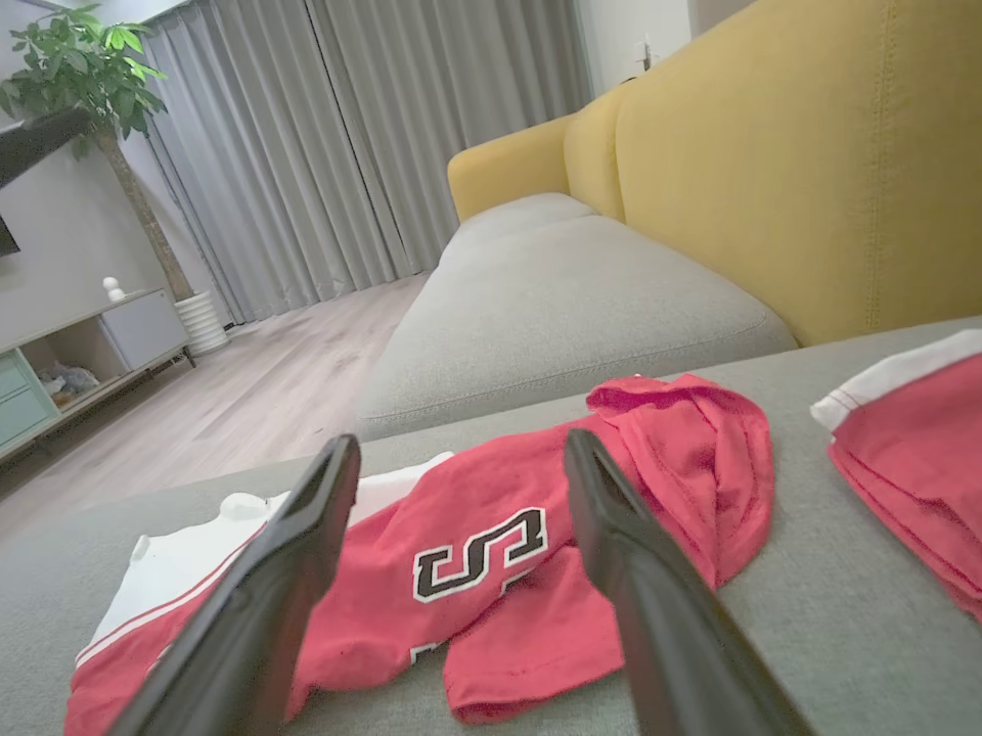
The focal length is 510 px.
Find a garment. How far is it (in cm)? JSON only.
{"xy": [460, 573], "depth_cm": 22.5}
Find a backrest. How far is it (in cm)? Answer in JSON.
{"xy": [860, 144], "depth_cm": 43.9}
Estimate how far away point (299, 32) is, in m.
3.060
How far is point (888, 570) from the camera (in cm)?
19.6
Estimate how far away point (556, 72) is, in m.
3.069
